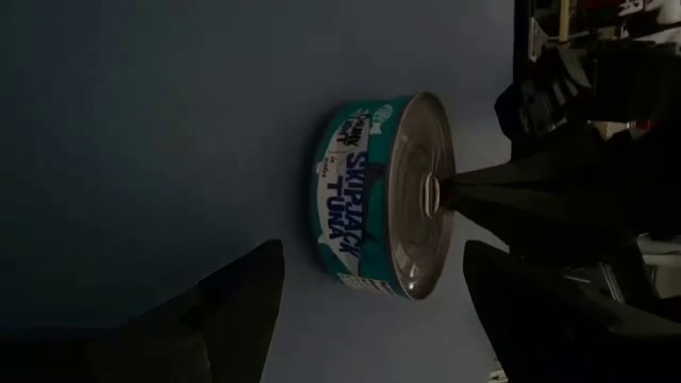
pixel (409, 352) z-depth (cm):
23
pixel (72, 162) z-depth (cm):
8
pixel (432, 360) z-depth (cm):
27
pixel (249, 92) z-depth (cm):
12
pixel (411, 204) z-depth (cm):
14
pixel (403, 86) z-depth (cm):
20
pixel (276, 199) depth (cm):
13
